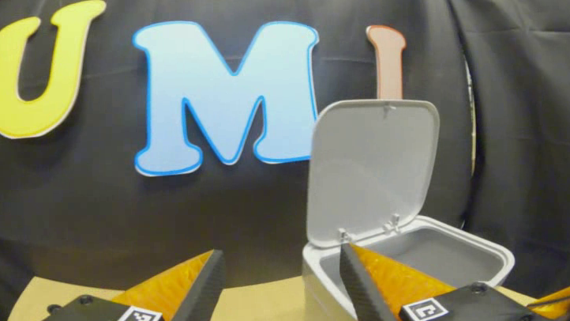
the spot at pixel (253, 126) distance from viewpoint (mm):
491
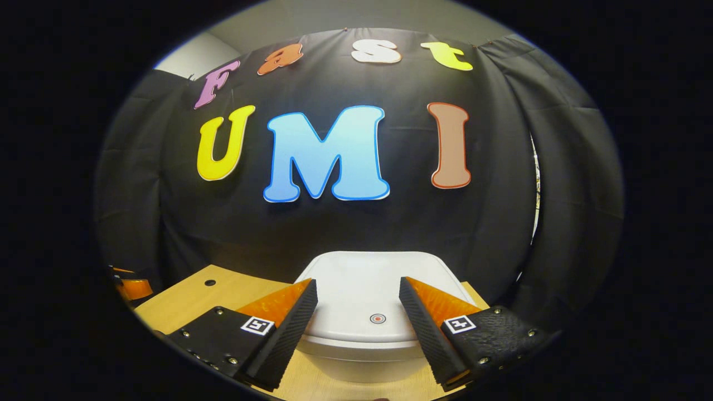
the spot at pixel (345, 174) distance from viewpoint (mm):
438
